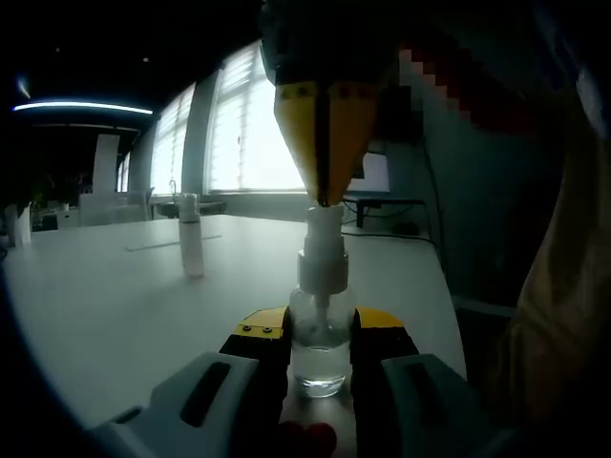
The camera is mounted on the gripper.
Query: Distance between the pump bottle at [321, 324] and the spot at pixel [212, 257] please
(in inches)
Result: ~13.5 inches
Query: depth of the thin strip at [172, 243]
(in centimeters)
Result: I'd estimate 42.8 centimeters.
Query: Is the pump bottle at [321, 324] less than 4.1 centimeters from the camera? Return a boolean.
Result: false
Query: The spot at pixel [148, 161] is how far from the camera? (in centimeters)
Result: 322.0 centimeters or so.
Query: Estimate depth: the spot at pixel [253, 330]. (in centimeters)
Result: The spot at pixel [253, 330] sits about 7.6 centimeters away.
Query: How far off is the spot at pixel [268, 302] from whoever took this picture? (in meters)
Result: 0.209 meters or so.
